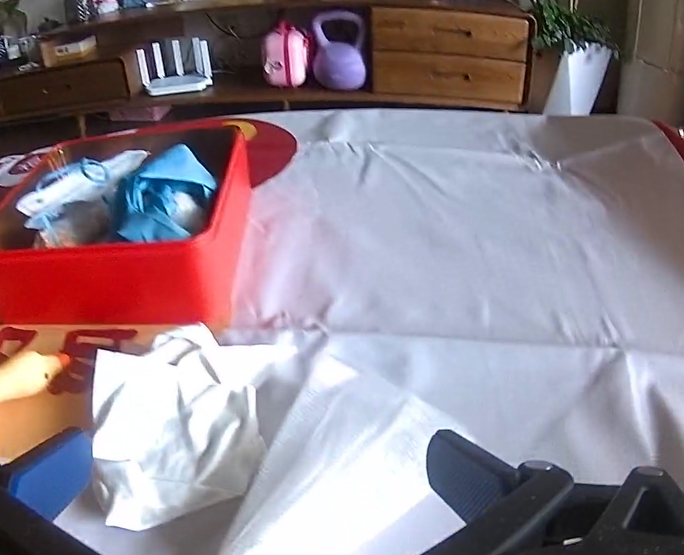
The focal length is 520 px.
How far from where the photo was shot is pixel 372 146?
0.521 meters

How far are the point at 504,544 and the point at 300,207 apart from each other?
0.383 meters

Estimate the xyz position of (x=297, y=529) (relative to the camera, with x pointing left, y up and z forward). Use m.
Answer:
(0.016, -0.105, 0.198)

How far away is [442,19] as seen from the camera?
56.69 inches

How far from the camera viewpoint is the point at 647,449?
0.241 m

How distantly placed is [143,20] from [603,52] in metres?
1.558

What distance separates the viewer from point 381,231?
1.320 ft

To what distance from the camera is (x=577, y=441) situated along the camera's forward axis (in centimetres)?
24.9

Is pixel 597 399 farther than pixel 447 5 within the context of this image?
No

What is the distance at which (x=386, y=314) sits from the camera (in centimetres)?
32.9

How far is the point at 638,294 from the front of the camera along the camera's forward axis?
13.65 inches

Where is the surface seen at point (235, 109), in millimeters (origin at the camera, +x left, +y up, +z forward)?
(392, 653, 1887)

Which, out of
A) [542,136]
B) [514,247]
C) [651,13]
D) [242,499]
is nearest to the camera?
[242,499]

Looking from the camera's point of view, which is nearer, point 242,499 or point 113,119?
point 242,499

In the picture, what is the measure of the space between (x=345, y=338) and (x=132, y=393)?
0.410 ft

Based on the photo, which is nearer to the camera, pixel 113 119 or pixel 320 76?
pixel 320 76

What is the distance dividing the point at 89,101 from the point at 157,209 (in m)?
1.693

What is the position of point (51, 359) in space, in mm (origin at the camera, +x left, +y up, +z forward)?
(171, -48, 270)

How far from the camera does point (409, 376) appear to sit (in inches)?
11.13

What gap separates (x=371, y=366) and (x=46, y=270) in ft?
0.682

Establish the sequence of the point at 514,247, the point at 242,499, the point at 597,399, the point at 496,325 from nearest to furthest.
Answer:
the point at 242,499, the point at 597,399, the point at 496,325, the point at 514,247

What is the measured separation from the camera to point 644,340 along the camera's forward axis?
12.21 inches

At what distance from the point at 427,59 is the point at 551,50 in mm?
414
